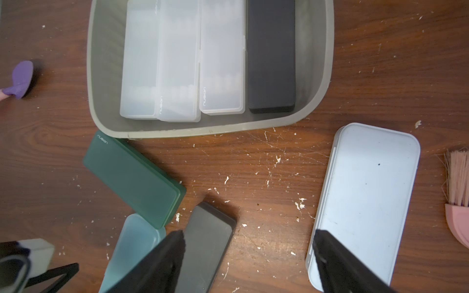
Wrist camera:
> Homework: in the wrist camera image, how far above or below the gripper axis is the storage box near (x=315, y=12) (cm)?
13.9 cm up
> The storage box near (x=315, y=12) sits on which side of the fingers, left or right?
Right
> Distance between end-effector fingertips and the black case near (x=271, y=93) (cm)?
18.2 cm
> gripper pushed 10 cm where it points... still short of the storage box near (x=315, y=12)?
Yep
